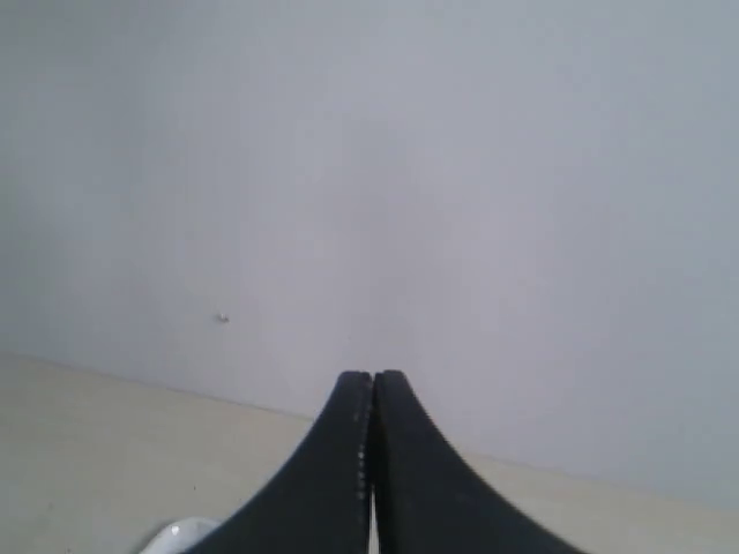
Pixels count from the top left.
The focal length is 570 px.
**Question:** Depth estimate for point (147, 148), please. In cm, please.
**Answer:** 68.9

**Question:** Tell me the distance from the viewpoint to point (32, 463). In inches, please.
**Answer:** 25.0

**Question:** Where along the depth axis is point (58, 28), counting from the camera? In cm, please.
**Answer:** 67.0

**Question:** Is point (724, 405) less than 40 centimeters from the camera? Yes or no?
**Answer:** no

